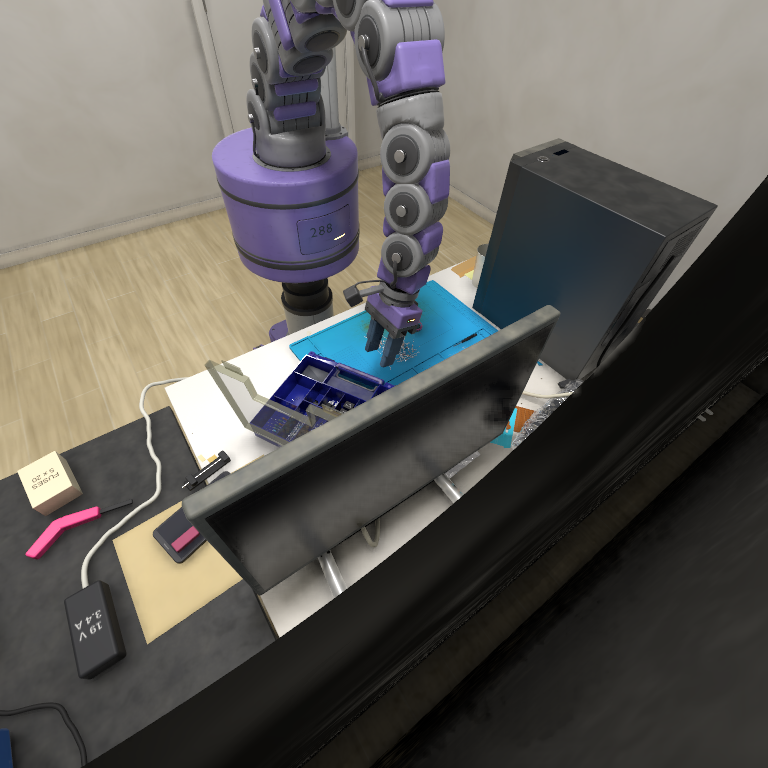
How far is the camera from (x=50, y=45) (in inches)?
73.13

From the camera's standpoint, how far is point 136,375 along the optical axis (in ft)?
6.038

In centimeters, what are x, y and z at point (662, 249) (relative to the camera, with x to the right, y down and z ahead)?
(44.5, -21.5, 65.0)

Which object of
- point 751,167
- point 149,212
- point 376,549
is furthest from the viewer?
point 149,212

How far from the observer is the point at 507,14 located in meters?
2.083

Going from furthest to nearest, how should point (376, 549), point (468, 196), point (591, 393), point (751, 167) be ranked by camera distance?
point (468, 196) > point (751, 167) > point (376, 549) > point (591, 393)

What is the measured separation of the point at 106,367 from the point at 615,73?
264.3cm

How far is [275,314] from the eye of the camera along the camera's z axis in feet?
6.968

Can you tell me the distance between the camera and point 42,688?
0.544 metres

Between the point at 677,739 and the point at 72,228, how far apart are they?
122.32 inches

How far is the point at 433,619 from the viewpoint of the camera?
0.239 feet

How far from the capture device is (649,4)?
161.3cm

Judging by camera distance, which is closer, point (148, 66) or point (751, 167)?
point (751, 167)

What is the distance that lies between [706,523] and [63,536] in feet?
3.181

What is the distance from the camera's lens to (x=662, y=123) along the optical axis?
5.725ft

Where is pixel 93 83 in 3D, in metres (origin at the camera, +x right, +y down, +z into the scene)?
(-1.441, -1.491, 2.020)

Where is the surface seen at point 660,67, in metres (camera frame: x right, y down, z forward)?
(1.134, -1.298, 1.669)

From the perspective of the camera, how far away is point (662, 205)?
26.83 inches

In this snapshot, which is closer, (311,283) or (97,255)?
(311,283)

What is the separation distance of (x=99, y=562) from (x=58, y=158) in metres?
2.429

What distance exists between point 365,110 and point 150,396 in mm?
2474

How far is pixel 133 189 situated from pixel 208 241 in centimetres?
49.2

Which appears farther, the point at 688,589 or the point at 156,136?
the point at 156,136
